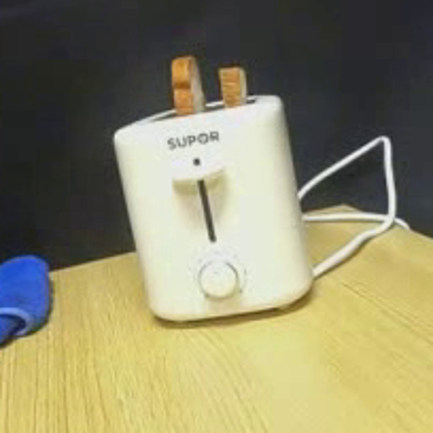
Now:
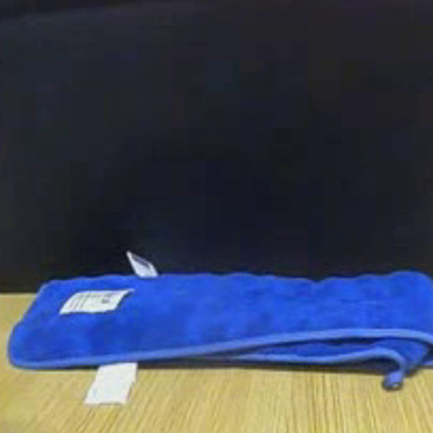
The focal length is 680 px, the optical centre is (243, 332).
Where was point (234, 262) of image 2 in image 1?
out of view
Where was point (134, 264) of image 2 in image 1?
out of view
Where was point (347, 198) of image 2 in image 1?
out of view
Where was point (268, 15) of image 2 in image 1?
out of view
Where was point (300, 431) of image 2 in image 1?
out of view
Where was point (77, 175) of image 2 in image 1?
out of view
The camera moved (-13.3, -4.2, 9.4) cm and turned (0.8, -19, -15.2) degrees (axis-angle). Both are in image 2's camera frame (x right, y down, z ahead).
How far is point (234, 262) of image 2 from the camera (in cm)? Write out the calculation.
In image 1: out of view, so can't triangulate
Estimated depth: about 67.8 cm
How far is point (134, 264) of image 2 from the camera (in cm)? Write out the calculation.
In image 1: out of view, so can't triangulate
Estimated depth: about 69.0 cm
